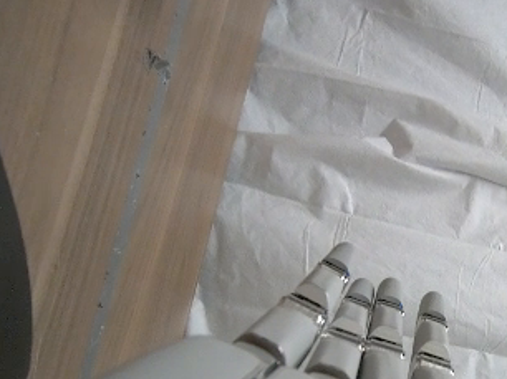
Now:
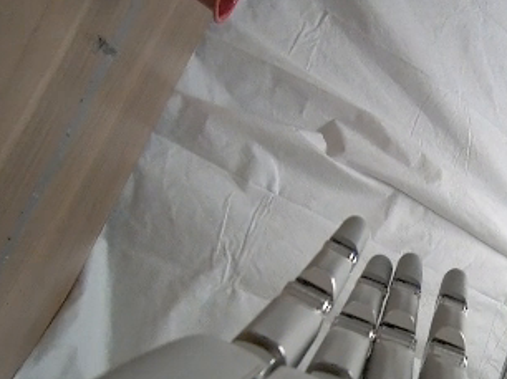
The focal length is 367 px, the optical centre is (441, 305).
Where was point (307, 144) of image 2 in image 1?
[373, 151]
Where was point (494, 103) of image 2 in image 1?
out of view
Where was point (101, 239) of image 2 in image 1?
[197, 300]
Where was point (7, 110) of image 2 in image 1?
[57, 136]
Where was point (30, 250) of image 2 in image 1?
[126, 318]
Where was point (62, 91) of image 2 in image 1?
[120, 118]
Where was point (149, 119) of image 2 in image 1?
[219, 164]
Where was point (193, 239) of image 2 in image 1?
[280, 280]
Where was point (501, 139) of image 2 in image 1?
out of view
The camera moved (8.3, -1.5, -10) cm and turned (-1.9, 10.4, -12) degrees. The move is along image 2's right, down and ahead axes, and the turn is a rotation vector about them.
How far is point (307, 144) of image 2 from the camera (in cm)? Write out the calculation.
Match in image 1: (373, 151)
Lens distortion: small, but non-square pixels can throw off triangulation
Depth by eye ≈ 71.4 cm
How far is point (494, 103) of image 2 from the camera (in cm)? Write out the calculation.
Match in image 1: out of view, so can't triangulate
Depth by eye ≈ 92.4 cm
